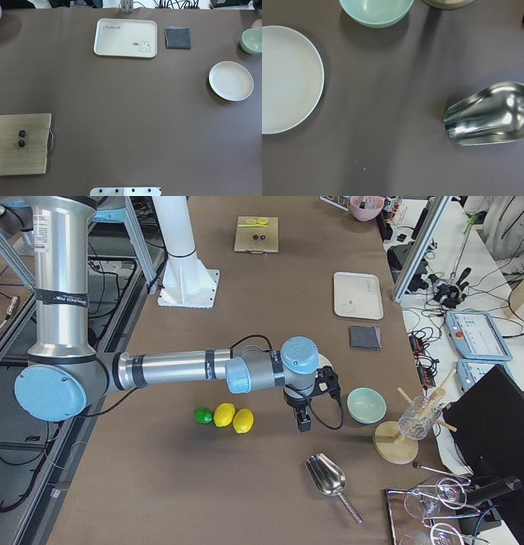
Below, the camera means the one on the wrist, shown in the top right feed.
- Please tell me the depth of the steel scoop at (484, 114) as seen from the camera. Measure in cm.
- 33.0cm.
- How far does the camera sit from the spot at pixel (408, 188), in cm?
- 34.1cm.
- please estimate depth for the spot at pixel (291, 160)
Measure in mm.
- 354mm.
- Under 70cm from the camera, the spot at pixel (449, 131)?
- Yep.
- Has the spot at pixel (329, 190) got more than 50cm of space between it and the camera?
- Nope.
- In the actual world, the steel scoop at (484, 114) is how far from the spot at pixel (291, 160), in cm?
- 36.2cm.
